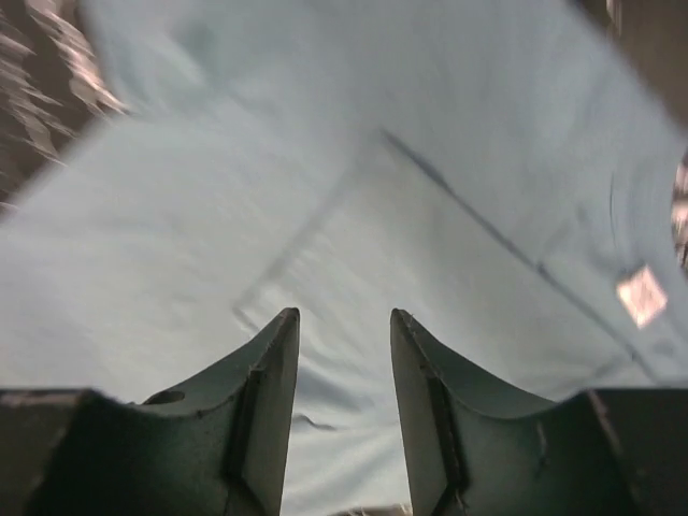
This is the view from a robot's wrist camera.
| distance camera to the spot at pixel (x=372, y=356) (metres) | 0.310 |
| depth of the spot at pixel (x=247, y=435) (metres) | 0.075 |
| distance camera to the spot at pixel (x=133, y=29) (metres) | 0.256 |
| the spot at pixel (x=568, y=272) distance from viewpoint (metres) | 0.243 |
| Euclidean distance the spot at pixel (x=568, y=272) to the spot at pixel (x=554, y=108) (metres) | 0.093 |
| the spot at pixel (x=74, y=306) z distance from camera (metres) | 0.379 |
